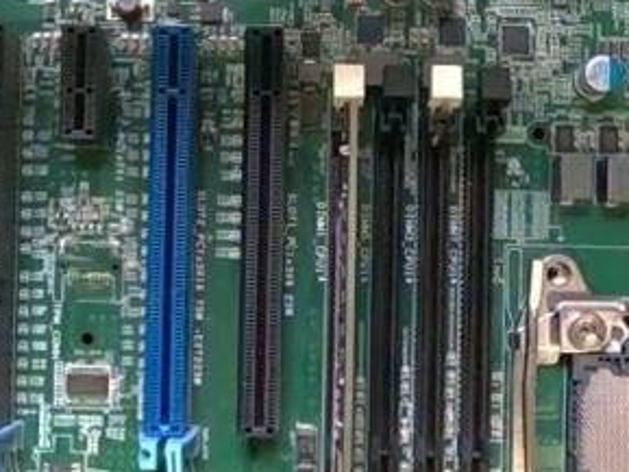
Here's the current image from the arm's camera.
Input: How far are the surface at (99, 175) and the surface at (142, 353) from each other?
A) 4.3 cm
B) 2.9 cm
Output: A)
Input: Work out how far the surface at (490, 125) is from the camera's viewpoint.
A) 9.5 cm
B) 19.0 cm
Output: B)
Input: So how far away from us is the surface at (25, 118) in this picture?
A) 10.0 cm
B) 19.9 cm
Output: B)
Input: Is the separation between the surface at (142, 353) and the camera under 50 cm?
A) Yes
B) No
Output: A)
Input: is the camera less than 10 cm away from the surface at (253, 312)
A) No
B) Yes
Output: A)
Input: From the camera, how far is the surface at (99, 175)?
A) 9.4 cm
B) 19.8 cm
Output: B)
